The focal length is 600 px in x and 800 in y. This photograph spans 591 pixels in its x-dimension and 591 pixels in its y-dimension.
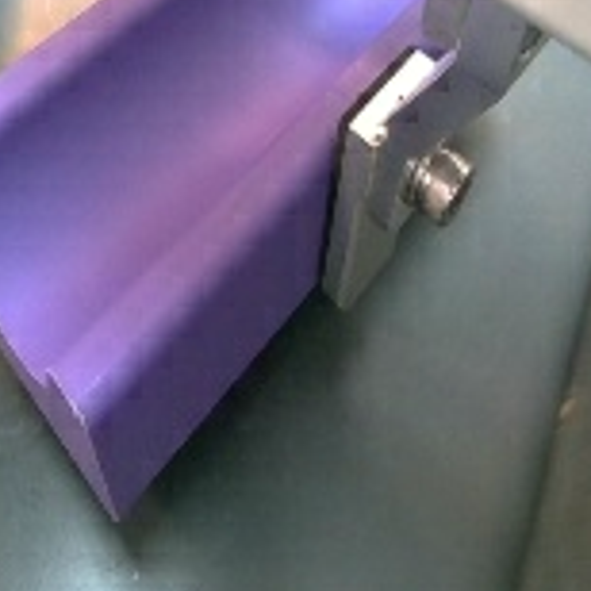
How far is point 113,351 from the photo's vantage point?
9.6cm

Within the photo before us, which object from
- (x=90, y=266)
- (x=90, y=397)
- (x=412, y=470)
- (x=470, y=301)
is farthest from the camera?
(x=470, y=301)

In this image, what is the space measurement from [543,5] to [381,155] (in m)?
0.05

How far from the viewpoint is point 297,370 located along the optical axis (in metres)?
0.15

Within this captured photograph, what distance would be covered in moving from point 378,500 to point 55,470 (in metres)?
0.07

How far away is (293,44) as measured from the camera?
0.14m

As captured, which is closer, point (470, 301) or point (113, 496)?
point (113, 496)

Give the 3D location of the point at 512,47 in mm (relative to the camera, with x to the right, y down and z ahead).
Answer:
(36, -31, 104)

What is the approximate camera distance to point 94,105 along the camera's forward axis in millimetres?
126

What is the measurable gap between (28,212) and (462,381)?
4.12 inches

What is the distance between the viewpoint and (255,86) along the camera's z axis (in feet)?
0.45

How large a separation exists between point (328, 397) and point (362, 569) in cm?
3.0

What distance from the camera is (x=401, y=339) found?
0.15 meters

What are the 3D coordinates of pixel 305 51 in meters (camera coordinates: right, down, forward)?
(0.002, -0.044, 0.144)

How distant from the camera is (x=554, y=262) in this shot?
170 millimetres

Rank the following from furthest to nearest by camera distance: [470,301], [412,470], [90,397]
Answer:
1. [470,301]
2. [412,470]
3. [90,397]

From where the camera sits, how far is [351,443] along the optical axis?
141 millimetres

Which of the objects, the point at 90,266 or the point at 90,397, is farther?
the point at 90,266

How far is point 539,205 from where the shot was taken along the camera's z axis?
0.18m

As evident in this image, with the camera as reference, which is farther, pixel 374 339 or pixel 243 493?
pixel 374 339

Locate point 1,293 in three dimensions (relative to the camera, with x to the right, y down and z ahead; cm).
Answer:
(-5.8, 0.0, 11.2)

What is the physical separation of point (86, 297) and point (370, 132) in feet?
0.20

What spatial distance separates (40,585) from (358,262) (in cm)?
8.5
